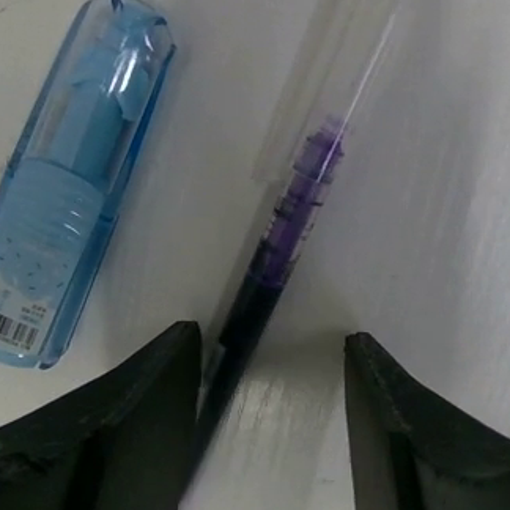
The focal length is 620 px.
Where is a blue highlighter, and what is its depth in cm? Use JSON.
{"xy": [36, 255], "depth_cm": 13.2}
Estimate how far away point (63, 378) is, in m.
0.155
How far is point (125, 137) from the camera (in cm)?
12.7
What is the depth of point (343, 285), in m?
0.146
